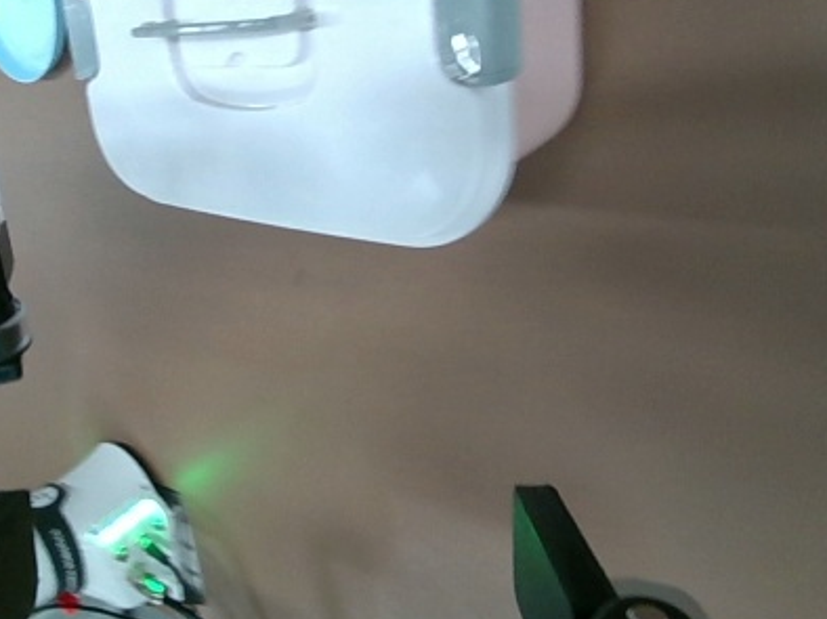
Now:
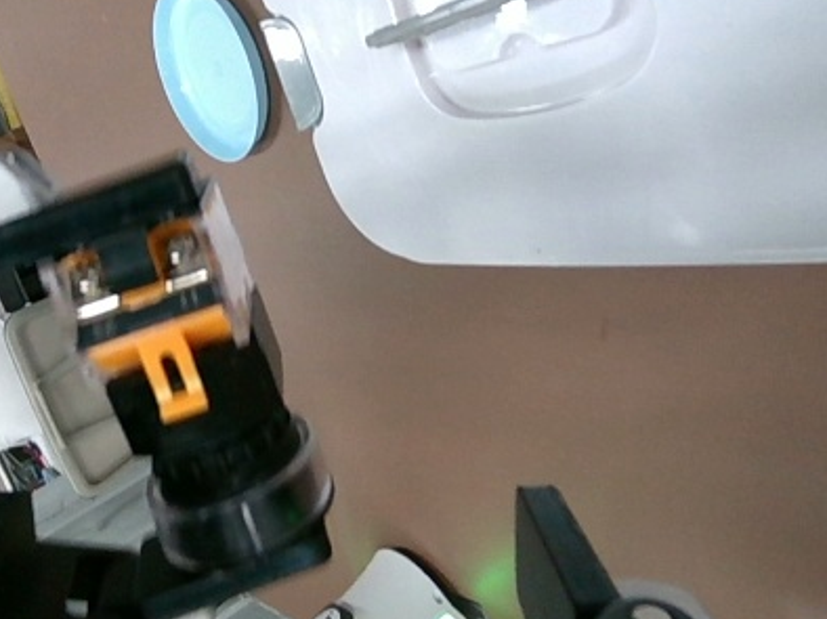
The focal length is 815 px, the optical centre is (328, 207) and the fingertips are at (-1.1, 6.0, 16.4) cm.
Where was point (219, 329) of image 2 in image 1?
out of view
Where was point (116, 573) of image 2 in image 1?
out of view
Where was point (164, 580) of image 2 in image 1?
out of view
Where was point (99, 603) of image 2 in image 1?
out of view
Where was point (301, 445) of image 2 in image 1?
[14, 313]
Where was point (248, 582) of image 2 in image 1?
out of view
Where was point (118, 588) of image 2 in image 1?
out of view
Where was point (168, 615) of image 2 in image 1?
out of view
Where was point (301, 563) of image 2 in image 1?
[2, 376]
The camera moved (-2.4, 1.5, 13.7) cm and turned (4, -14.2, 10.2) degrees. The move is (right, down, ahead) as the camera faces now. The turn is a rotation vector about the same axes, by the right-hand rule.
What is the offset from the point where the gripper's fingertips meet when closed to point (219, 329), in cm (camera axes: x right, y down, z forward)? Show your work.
Match in image 1: out of view, so can't triangulate
Depth ≈ 13.2 cm
Right of the camera = (x - centre x) · depth / focal length = (219 - 328) · 13.2 / 815 = -1.8 cm
Down from the camera = (y - centre y) · depth / focal length = (329 - 207) · 13.2 / 815 = 2.0 cm
Offset = (right, down, depth) - fingertips = (-1.8, 2.0, 13.2) - (-1.1, 6.0, 16.4) = (-0.7, -4.0, -3.2) cm
Between the fingers? no
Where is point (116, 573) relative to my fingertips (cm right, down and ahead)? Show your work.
Match in image 1: out of view, so can't triangulate
Depth ≈ 16.0 cm
Right of the camera = (x - centre x) · depth / focal length = (116 - 328) · 16.0 / 815 = -4.2 cm
Down from the camera = (y - centre y) · depth / focal length = (573 - 207) · 16.0 / 815 = 7.2 cm
Offset = (right, down, depth) - fingertips = (-4.2, 7.2, 16.0) - (-1.1, 6.0, 16.4) = (-3.1, 1.2, -0.4) cm
Between the fingers? maybe
